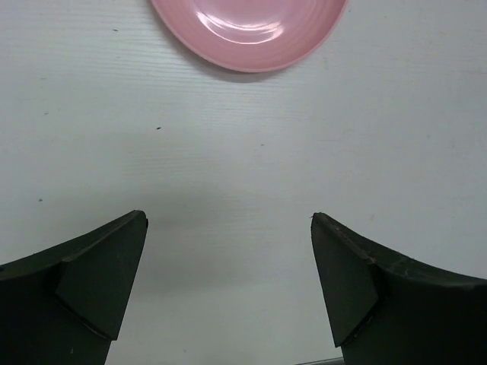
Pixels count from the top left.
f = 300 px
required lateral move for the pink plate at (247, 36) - right
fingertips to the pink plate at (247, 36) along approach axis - 22.1 centimetres
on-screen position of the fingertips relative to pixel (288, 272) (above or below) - above
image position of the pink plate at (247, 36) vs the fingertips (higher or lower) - higher
